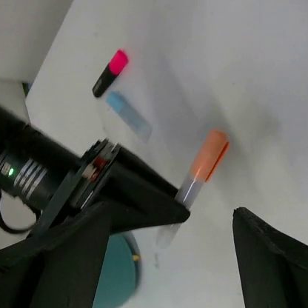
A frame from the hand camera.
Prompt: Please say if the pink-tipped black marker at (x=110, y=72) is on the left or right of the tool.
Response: left

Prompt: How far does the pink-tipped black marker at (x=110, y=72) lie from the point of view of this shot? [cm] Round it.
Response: roughly 50 cm

